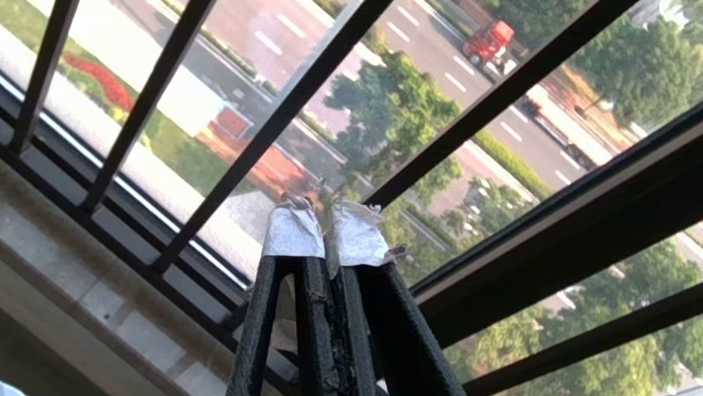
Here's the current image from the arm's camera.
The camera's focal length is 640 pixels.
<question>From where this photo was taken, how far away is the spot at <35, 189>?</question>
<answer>It's 72.4 cm away.</answer>
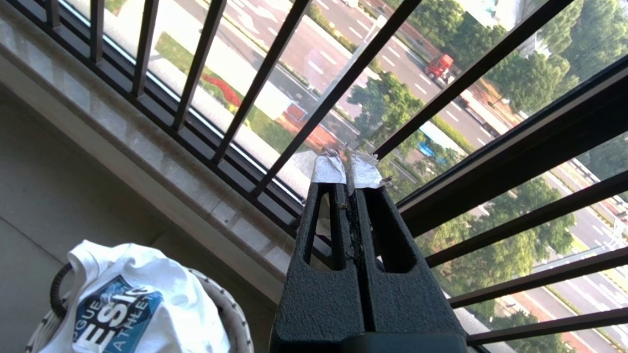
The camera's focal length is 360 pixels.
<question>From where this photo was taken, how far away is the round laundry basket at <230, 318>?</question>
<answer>It's 65.5 cm away.</answer>
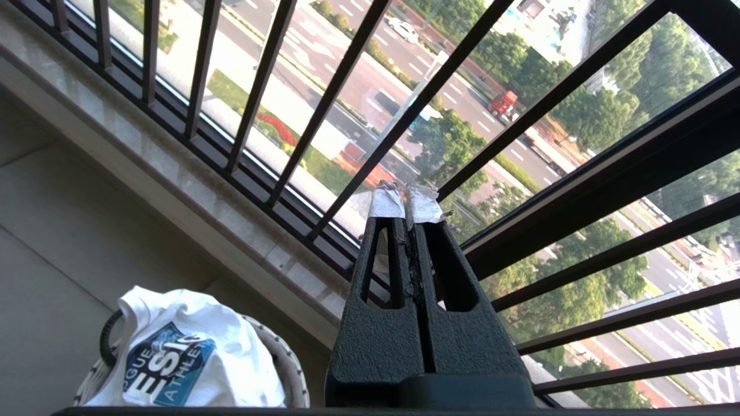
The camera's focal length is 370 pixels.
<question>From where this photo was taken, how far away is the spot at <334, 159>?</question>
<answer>It's 65.3 cm away.</answer>
